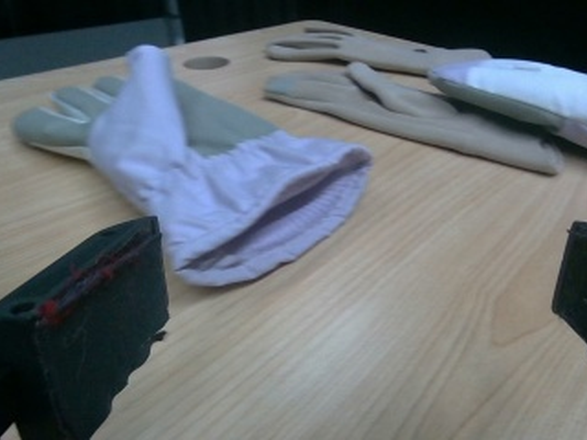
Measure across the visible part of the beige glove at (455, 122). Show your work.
Actual size ≈ 22.8 cm
Opposite edges: (290, 73), (559, 153)
Apparent size = √((559 - 290)² + (153 - 73)²) = 281 px
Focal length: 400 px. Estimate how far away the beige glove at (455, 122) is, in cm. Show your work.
Distance = focal length × actual size / apparent size = 400 × 22.8 / 281 = 32.5 cm
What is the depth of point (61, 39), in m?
1.28
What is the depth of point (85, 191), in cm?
23.4
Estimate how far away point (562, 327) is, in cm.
16.3
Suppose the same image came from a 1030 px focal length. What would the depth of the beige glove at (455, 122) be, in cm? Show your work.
Distance = focal length × actual size / apparent size = 1030 × 22.8 / 281 = 83.6 cm
